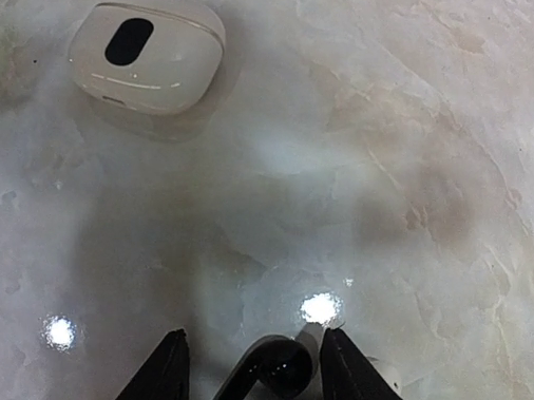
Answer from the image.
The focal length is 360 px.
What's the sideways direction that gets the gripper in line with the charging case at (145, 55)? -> left
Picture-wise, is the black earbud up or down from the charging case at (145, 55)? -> down
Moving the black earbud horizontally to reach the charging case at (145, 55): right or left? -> left
